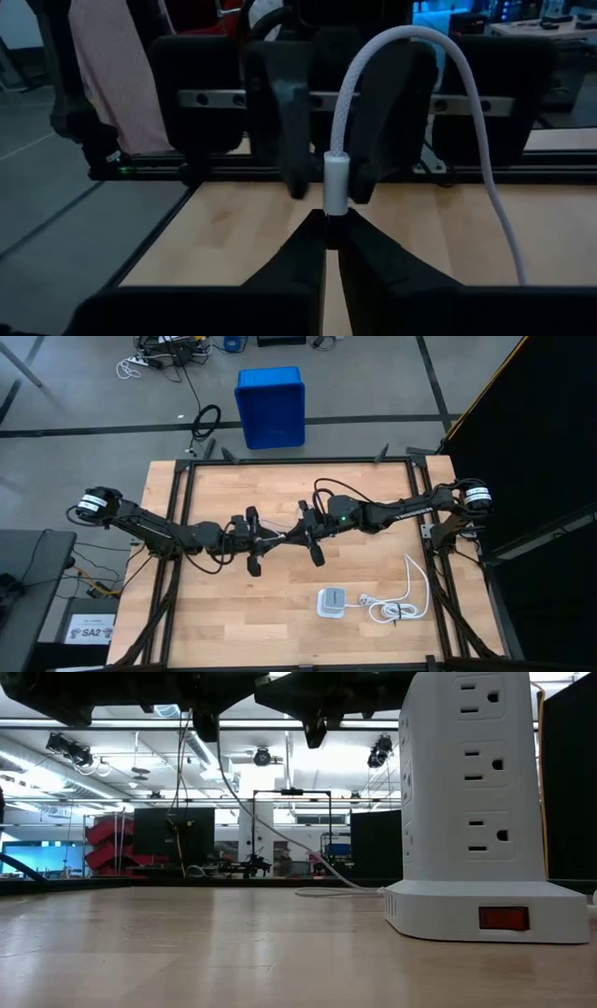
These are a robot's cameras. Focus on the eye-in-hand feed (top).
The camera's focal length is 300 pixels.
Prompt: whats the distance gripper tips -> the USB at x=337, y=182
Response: 2.1 cm from the fingertips.

